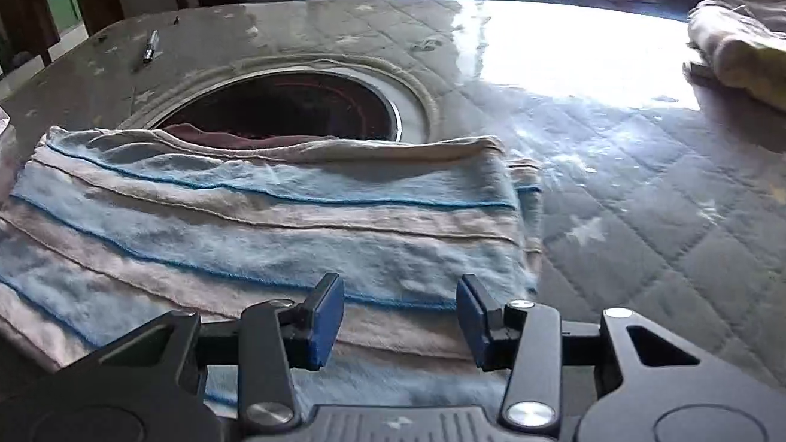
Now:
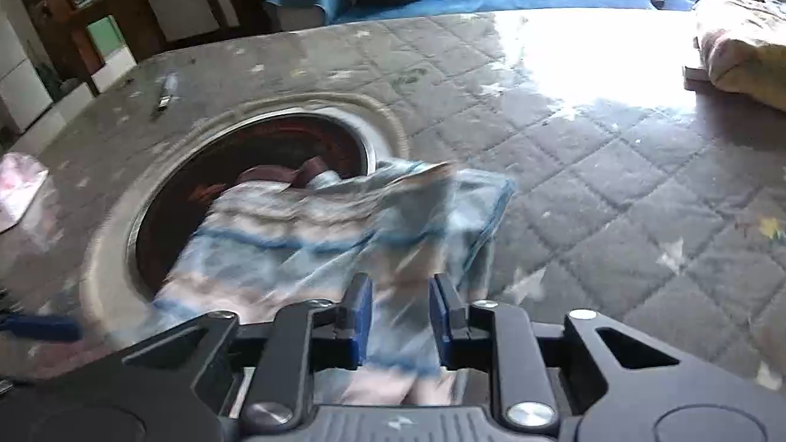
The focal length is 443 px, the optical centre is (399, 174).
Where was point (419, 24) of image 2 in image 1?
[424, 5]
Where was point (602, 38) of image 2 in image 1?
[607, 33]
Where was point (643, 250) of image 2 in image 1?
[683, 203]
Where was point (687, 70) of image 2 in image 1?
[691, 66]
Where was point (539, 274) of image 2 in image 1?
[593, 221]
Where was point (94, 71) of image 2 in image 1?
[49, 45]
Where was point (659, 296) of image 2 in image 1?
[703, 243]
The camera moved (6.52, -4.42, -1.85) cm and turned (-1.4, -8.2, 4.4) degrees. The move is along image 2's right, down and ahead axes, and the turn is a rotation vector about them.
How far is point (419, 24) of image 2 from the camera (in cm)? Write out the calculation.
Same point in image 1: (424, 5)
Lens distortion: too large to triangulate
Depth: about 53.6 cm
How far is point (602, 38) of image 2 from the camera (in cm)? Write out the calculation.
Same point in image 1: (607, 33)
Lens distortion: too large to triangulate
Depth: about 41.2 cm
